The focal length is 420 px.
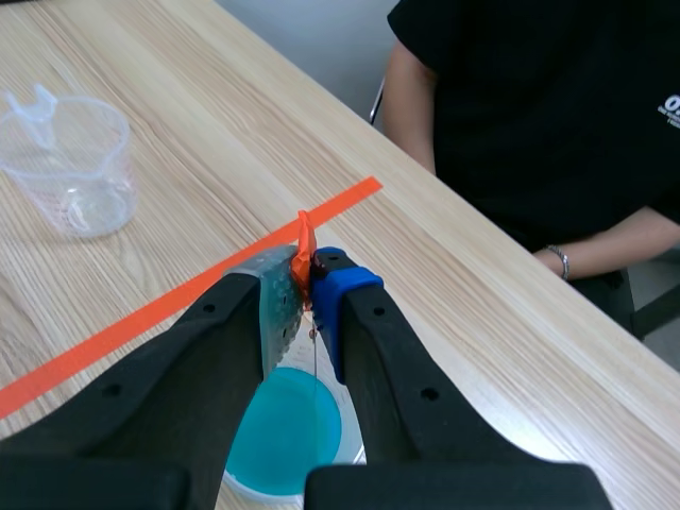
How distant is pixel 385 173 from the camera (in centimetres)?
47.0

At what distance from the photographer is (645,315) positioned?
3.676ft

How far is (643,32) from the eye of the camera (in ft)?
1.516

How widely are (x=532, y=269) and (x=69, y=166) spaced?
0.460 metres

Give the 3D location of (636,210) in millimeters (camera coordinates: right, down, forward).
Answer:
(396, -57, 561)

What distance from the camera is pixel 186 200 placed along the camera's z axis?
40.3 cm

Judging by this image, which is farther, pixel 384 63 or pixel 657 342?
pixel 657 342

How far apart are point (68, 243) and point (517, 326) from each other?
40.6 cm

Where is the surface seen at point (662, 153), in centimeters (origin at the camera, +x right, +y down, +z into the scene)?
(39.0, -12.2, 50.7)

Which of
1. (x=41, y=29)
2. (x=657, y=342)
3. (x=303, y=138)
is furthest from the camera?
(x=657, y=342)

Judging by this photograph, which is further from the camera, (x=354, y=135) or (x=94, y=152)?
(x=354, y=135)

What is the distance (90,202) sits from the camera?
317 millimetres

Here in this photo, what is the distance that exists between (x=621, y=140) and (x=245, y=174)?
0.460 m

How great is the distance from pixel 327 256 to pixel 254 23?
83.7cm

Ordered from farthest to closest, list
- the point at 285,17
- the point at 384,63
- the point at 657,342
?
the point at 657,342 > the point at 384,63 > the point at 285,17

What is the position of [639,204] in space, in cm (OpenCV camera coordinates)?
(38.9, -6.4, 54.6)

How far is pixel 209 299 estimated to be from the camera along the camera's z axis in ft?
0.303

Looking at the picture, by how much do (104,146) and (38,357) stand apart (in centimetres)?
18.4

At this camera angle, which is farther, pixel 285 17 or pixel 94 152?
pixel 285 17

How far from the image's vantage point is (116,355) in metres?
0.309

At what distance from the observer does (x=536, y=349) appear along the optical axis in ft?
1.221

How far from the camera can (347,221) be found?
421 mm

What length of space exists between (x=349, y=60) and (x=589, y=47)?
50.2 cm
